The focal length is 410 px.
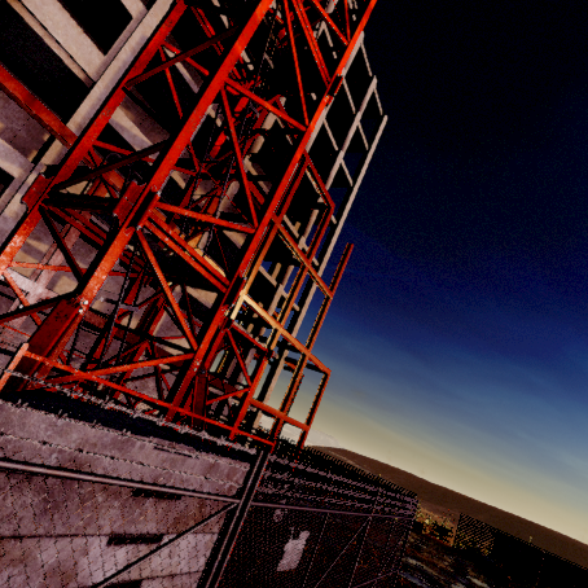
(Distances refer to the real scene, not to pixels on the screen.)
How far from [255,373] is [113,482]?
998 centimetres

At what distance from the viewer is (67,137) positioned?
37.4 ft

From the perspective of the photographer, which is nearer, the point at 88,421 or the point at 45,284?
the point at 88,421

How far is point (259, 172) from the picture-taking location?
1215 inches

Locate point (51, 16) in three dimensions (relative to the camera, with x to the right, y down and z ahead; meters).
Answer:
(-8.19, -9.36, 14.12)

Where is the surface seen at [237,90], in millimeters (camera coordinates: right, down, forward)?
(-912, -3283, 6712)

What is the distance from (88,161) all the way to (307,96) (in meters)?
20.0

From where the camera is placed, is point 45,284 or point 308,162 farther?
point 308,162

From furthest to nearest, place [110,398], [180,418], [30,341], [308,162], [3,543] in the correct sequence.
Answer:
[308,162] → [180,418] → [110,398] → [30,341] → [3,543]

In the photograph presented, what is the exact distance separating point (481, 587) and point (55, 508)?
77.0 ft

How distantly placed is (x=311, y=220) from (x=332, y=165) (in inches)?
196

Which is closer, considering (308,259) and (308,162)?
(308,162)

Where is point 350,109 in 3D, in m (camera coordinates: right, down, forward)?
(4.46, -14.69, 33.10)

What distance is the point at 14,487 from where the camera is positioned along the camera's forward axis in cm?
341

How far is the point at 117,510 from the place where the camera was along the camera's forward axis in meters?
4.34

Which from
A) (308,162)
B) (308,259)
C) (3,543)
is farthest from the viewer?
(308,259)

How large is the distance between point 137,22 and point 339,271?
16845 mm

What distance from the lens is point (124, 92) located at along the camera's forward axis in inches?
287

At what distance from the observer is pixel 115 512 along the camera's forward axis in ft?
14.2

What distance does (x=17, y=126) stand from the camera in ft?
57.0

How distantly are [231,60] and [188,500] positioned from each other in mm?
6326

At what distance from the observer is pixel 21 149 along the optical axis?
57.8 feet

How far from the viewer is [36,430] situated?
11.4 ft
